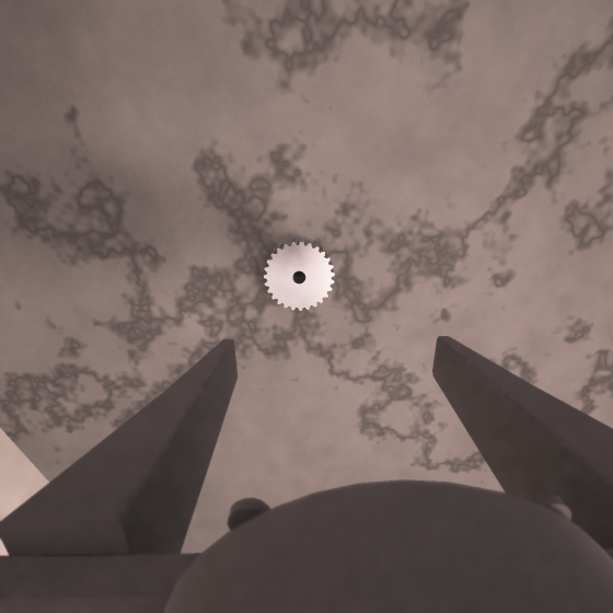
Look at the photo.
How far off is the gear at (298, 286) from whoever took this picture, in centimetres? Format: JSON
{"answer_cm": 22.3}

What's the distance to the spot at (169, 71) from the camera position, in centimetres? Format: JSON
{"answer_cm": 19.7}

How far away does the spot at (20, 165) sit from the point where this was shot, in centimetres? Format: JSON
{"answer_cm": 21.5}

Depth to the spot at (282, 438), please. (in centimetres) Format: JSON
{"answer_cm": 29.7}

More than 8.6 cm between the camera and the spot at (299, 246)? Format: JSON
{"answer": true}

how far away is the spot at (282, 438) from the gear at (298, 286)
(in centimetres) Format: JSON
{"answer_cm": 16.0}

